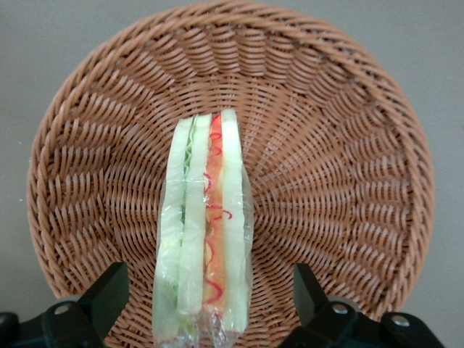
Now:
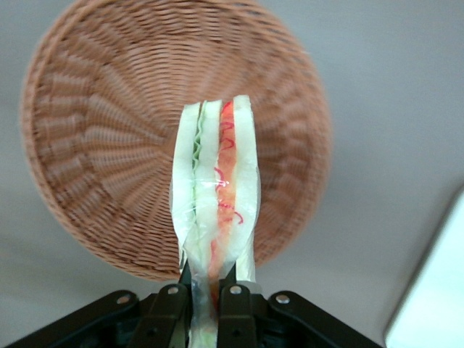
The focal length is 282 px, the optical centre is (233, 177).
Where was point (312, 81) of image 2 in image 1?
[421, 164]
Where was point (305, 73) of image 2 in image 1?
[415, 153]
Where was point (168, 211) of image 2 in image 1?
hidden
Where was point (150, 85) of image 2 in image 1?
hidden
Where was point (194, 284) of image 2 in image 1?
on the gripper
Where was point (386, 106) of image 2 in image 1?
out of view
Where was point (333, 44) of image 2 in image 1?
[422, 121]
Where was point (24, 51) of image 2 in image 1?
[55, 59]
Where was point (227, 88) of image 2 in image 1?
[298, 148]
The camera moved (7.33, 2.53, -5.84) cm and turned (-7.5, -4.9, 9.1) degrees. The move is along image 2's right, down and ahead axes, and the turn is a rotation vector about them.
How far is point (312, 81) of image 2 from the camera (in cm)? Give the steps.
Match in image 1: (421, 164)
Lens distortion: small
Corrected for the turn = (421, 164) rotated by (7.5, 4.9, -9.1) degrees = (455, 90)
Parallax in x = 455 - 312 = 143 px
Pixels from centre = 455 - 233 = 222 px
Depth = (focal length * move right - pixels from centre * move ahead) / parallax = (282 * 7.33 - 222 * (-5.84)) / 143 = (2067.06 - (-1296.48)) / 143 = 3363.54 / 143 = 23.5 cm
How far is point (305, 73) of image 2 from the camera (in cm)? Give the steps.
Match in image 1: (415, 153)
Lens distortion: small
Corrected for the turn = (415, 153) rotated by (7.5, 4.9, -9.1) degrees = (447, 79)
Parallax in x = 447 - 305 = 142 px
Pixels from centre = 447 - 233 = 214 px
Depth = (focal length * move right - pixels from centre * move ahead) / parallax = (282 * 7.33 - 214 * (-5.84)) / 142 = (2067.06 - (-1249.76)) / 142 = 3316.82 / 142 = 23.4 cm
